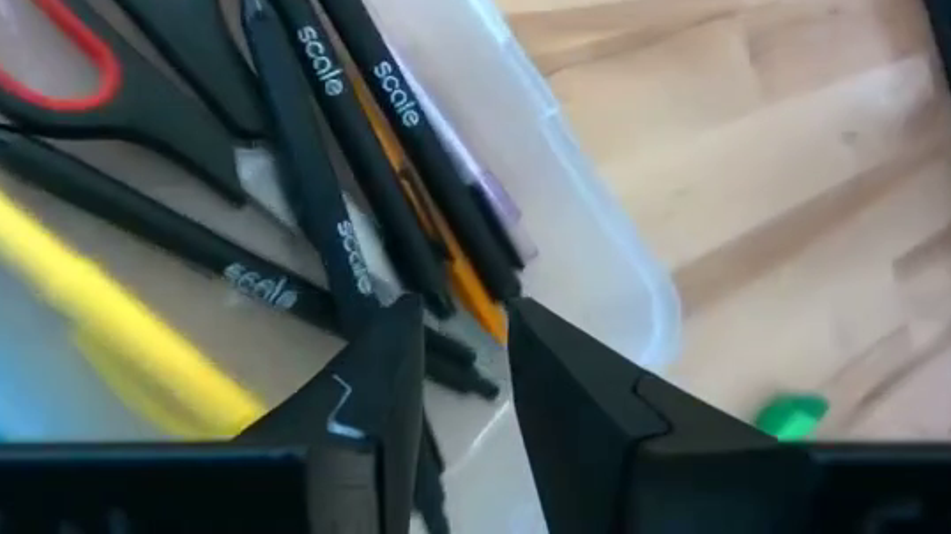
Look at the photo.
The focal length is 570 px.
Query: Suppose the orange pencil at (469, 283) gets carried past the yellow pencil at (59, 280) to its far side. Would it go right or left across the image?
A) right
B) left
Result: B
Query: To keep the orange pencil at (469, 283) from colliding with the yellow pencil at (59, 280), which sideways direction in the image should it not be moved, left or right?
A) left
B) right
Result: A
